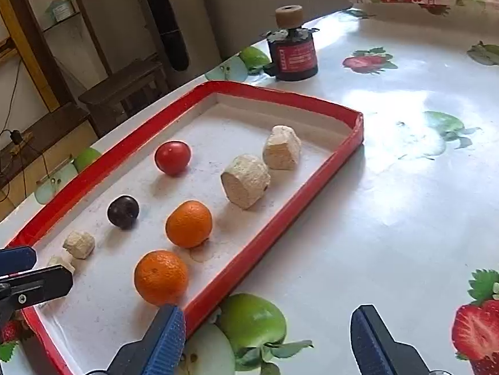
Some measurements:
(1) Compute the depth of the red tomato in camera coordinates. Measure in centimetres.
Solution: Approx. 30.7 cm
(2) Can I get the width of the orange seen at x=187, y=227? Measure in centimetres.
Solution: Approx. 3.5 cm
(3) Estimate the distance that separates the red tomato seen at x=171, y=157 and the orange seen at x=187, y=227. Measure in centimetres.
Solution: Approx. 9.7 cm
